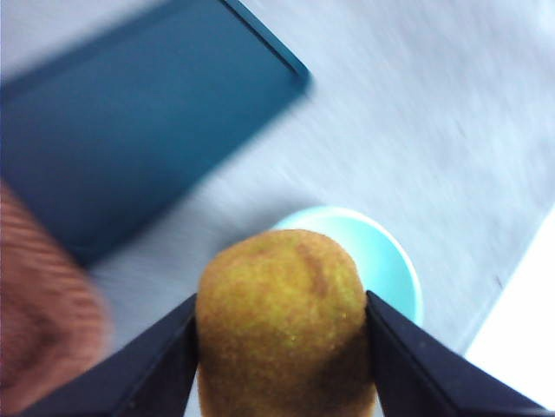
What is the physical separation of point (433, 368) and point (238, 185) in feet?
0.875

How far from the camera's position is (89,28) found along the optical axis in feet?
1.137

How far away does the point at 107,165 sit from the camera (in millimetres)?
306

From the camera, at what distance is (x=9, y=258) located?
23.5cm

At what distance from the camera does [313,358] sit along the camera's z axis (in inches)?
3.59

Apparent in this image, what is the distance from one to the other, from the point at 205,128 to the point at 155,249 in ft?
0.369

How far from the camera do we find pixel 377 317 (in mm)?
103

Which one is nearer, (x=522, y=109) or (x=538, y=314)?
(x=538, y=314)

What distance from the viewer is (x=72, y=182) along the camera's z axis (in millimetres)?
295

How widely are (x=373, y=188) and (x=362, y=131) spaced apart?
0.060 meters

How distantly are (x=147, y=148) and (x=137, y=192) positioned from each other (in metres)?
0.039

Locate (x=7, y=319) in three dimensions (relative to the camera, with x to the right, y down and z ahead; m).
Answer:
(-0.178, 0.071, 0.254)

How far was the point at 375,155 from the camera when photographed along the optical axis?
0.376 metres

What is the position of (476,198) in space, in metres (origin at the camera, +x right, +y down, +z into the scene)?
(0.189, -0.010, 0.390)

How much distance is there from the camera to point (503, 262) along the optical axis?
0.372 m

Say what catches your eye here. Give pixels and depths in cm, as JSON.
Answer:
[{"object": "golden oval fruit", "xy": [285, 317], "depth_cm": 9.2}]

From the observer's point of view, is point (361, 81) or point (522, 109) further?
point (522, 109)

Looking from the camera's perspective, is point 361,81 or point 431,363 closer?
point 431,363
